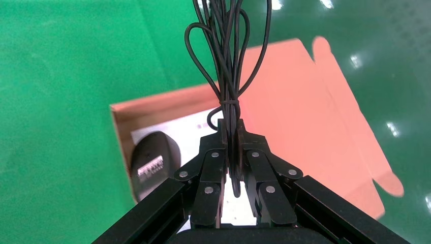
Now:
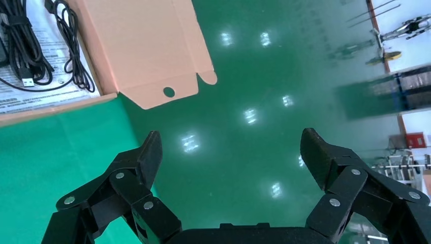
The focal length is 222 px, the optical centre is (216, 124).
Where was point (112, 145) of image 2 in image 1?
out of view
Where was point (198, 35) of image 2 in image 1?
[362, 125]
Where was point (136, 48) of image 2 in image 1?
[309, 166]
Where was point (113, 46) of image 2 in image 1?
hidden
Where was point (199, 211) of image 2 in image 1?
out of view
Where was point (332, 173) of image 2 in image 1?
on the gripper
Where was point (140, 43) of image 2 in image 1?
[311, 160]
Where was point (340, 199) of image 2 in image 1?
on the gripper
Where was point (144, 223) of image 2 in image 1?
on the gripper
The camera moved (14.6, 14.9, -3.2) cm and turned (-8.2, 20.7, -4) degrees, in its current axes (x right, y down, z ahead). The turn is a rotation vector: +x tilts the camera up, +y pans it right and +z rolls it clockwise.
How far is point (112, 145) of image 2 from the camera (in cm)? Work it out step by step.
In image 1: out of view, so can't triangulate
Depth ~ 39.1 cm
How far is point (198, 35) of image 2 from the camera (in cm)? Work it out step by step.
In image 1: (362, 125)
Lens distortion: small
With the camera's turn undone = (362, 125) rotated by (8.2, -20.7, 4) degrees = (267, 101)
Disparity in x = 267 - 198 = 69 px
Pixels from centre = 267 - 216 = 51 px
Depth = (focal length * move right - pixels from centre * move ahead) / disparity = (222 * 14.6 - 51 * (-3.2)) / 69 = (3241.2 - (-163.2)) / 69 = 3404.4 / 69 = 49.3 cm
